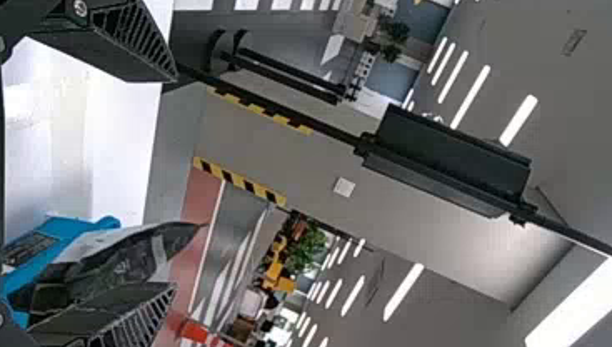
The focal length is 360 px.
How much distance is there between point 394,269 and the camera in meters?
5.825

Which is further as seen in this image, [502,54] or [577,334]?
[502,54]

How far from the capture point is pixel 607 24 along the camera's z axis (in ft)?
10.202

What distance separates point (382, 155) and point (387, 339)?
162.44 inches

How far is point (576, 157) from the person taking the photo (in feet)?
8.888

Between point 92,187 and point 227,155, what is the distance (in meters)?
2.181

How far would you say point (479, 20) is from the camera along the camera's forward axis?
26.976 feet

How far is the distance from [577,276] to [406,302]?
9.720 ft

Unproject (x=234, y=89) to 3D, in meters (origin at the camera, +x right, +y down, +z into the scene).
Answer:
(-0.332, -0.391, 1.685)

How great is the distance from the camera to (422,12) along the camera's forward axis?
39.545 feet

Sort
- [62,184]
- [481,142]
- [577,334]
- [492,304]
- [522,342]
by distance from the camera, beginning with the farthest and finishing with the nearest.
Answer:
[492,304] > [522,342] > [577,334] > [481,142] > [62,184]

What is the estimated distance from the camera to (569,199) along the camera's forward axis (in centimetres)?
256.6

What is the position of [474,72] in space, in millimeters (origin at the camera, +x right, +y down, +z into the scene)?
(3138, -1881, 6723)

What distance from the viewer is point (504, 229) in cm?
240.8

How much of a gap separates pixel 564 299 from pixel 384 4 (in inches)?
303.93

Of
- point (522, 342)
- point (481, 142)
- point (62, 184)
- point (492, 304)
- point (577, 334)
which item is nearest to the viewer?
point (62, 184)

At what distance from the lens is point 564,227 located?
1.563 metres

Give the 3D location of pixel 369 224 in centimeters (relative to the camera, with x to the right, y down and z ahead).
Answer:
(46.1, 37.1, 261.5)

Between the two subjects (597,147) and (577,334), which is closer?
(577,334)

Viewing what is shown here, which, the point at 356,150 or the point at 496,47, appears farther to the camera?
the point at 496,47

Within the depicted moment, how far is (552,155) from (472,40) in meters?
5.907

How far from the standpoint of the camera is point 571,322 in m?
2.034

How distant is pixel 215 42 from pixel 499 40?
5559mm
